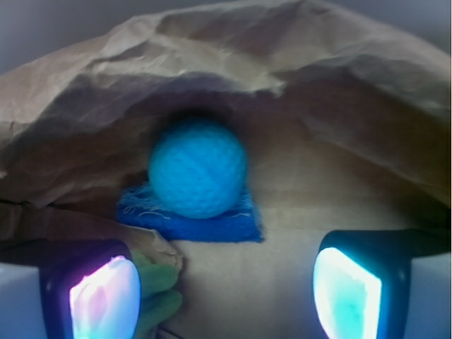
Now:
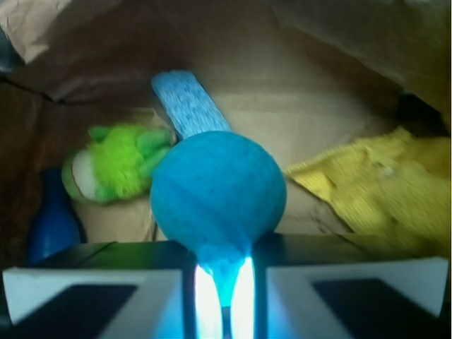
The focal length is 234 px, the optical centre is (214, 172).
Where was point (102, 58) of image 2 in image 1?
[99, 165]
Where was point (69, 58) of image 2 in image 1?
[57, 168]
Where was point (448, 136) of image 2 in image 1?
out of view
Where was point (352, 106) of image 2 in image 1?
[395, 220]
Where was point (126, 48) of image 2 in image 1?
[127, 156]
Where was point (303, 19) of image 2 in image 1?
[345, 135]
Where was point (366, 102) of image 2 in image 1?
[410, 215]
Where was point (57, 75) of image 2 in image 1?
[42, 184]
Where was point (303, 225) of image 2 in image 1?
out of view
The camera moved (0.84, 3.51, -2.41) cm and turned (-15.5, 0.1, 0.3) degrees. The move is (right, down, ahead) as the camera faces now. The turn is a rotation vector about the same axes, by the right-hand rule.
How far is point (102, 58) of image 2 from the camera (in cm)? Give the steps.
Match in image 1: (99, 165)
Lens distortion: too large to triangulate
Depth ≈ 13.9 cm
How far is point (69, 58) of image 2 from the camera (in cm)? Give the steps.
Match in image 1: (57, 168)
Lens distortion: too large to triangulate
Depth ≈ 12.5 cm
